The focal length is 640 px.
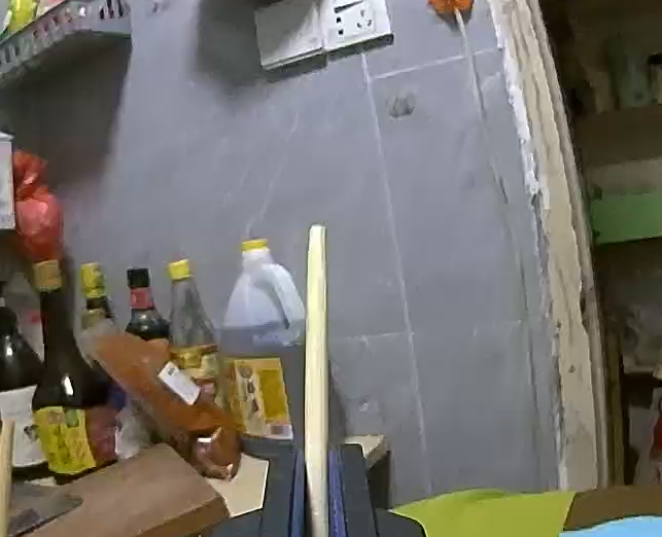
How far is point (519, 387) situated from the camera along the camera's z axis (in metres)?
0.679

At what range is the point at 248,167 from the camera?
79.6cm

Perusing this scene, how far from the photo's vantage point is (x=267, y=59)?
2.513ft

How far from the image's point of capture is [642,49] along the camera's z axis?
1724 mm

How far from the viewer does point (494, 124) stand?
2.200 ft

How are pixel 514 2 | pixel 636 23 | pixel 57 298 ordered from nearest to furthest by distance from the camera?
pixel 514 2
pixel 57 298
pixel 636 23

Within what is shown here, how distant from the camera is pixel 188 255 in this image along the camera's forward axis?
84.4cm

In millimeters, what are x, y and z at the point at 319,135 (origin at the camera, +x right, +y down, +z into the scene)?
(-13, -160, 752)

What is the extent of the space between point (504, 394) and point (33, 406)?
0.557 meters

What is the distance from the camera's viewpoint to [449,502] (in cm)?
47.4

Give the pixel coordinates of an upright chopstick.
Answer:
(315, 353)

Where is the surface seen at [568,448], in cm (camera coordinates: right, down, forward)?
(27.1, 20.1, 66.3)

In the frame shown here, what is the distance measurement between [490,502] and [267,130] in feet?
1.708

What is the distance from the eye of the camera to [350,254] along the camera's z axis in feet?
2.453

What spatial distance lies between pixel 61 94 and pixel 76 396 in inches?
20.27

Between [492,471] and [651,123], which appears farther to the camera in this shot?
[651,123]

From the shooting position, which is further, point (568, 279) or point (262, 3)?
point (262, 3)

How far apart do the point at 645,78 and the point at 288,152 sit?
4.792 feet
